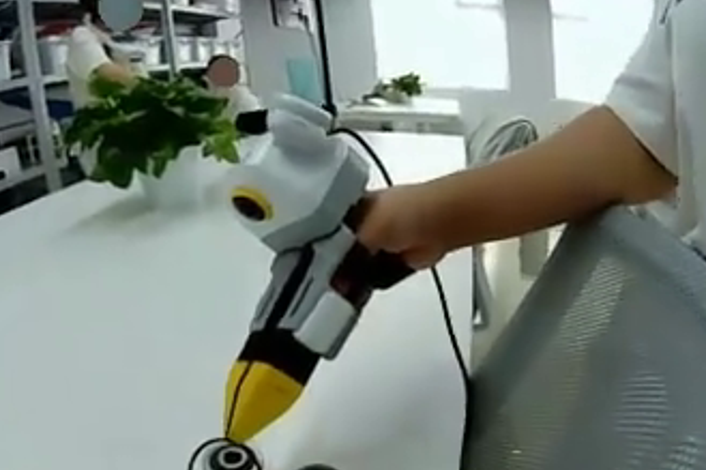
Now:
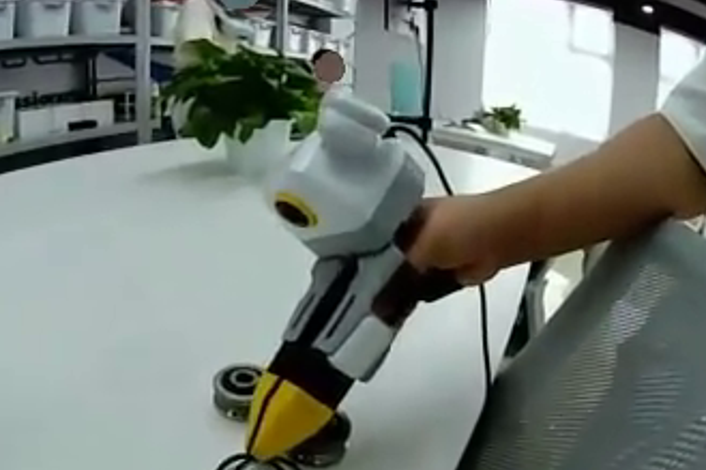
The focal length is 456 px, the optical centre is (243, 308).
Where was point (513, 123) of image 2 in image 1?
[414, 90]
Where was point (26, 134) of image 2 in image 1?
out of view
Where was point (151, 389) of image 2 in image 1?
out of view
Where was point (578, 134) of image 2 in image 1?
[477, 85]
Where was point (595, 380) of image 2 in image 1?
[571, 383]
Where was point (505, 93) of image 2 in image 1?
[400, 63]
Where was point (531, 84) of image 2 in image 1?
[424, 47]
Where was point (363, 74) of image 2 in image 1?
[257, 71]
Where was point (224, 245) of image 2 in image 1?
[165, 298]
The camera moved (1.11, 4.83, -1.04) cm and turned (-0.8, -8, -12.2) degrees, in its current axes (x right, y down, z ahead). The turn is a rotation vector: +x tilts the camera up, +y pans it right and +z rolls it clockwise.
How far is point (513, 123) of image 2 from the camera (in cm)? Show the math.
Match in image 1: (414, 90)
Lens distortion: too large to triangulate
Depth by eye ≈ 363.3 cm
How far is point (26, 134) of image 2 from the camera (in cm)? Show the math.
Match in image 1: out of view, so can't triangulate
Depth by eye ≈ 221.0 cm
